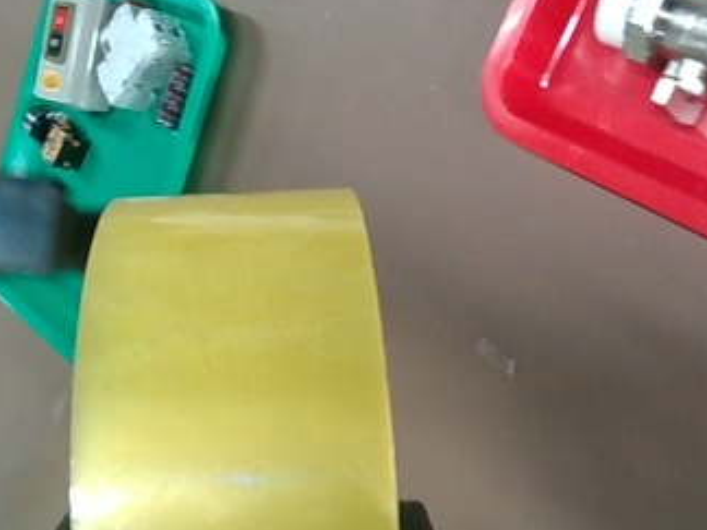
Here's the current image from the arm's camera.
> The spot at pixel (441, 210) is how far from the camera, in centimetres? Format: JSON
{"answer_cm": 53.2}
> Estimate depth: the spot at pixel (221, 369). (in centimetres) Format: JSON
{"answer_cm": 13.4}
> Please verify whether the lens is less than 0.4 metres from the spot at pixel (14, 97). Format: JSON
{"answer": false}
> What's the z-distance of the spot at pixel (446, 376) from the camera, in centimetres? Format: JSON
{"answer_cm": 52.5}
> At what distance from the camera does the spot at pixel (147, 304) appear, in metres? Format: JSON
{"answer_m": 0.139}
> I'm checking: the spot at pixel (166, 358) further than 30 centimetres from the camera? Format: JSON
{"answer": false}
